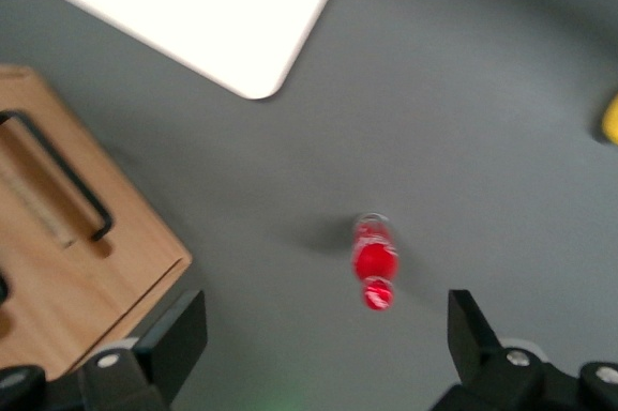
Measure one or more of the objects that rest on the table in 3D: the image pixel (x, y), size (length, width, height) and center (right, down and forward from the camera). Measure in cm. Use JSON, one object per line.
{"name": "red soda bottle", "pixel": [375, 262], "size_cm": [4.9, 4.0, 18.8], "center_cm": [8.0, 5.5, 51.0]}

